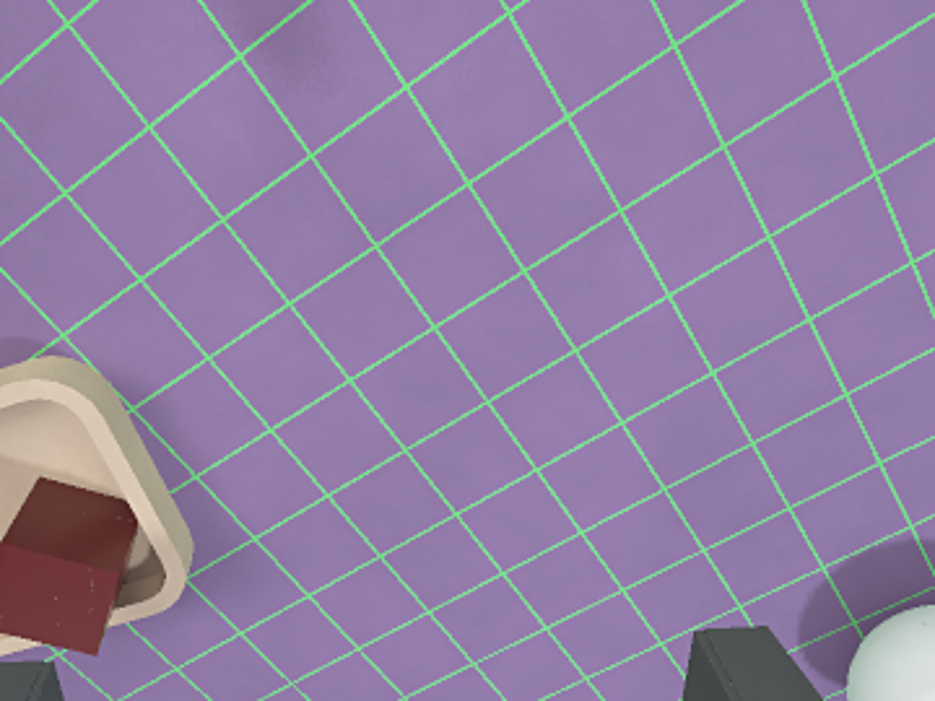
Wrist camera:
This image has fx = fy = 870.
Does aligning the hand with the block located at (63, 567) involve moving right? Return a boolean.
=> false
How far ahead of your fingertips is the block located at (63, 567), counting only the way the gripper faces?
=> 11.0cm
